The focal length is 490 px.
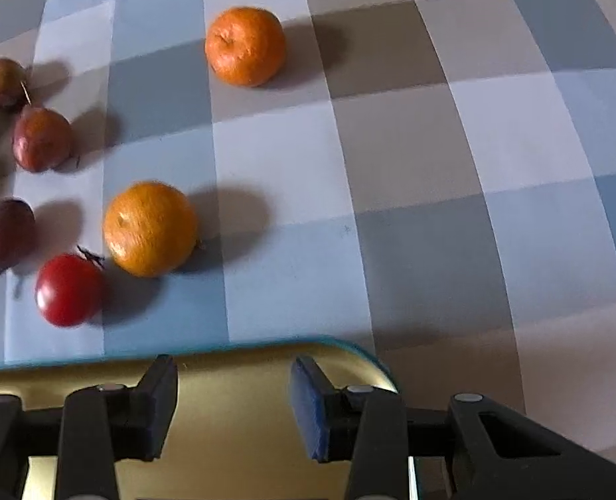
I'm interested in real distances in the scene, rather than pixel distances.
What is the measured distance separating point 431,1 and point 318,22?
71 millimetres

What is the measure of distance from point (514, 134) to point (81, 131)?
0.793ft

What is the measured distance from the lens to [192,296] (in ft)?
0.746

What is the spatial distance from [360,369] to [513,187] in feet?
0.383

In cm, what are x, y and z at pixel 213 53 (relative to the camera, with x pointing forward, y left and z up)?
(23.9, 4.7, 10.2)

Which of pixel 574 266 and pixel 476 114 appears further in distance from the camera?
pixel 476 114

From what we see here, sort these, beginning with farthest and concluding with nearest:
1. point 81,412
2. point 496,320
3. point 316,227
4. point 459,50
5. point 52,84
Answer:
1. point 52,84
2. point 459,50
3. point 316,227
4. point 496,320
5. point 81,412

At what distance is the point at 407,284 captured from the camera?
219 millimetres

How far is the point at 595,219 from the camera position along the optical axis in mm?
217

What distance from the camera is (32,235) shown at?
236 millimetres

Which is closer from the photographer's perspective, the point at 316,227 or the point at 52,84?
the point at 316,227

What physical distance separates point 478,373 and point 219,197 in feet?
0.485

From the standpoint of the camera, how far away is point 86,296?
0.211 meters

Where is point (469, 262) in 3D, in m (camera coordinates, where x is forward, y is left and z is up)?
(0.219, -0.074, -0.006)

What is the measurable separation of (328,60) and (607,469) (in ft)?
0.795

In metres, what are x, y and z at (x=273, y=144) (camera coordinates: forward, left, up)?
(0.247, 0.017, 0.053)

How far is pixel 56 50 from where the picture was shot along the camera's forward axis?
0.290 m

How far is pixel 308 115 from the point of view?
0.818 ft

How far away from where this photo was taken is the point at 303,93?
0.254 metres

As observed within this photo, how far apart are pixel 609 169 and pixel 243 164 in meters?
0.194

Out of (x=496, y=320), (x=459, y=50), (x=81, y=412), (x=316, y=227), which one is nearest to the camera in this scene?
(x=81, y=412)

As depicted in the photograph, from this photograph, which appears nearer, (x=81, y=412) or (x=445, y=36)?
(x=81, y=412)

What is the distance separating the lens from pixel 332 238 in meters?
0.229
